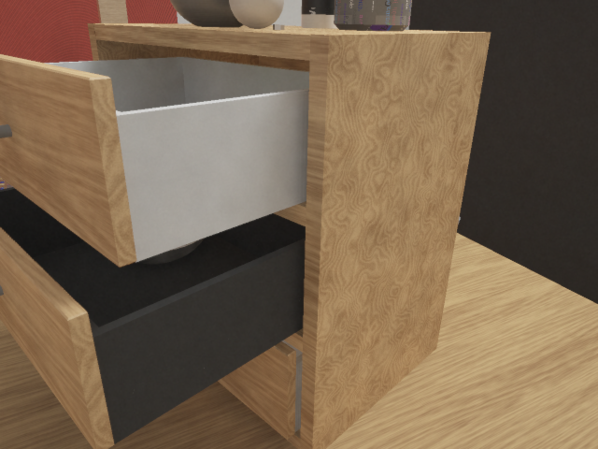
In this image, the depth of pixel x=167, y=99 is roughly 646 millimeters.
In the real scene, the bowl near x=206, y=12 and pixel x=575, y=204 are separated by 986 millimeters, point to point.
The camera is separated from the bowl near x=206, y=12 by 487 millimeters.
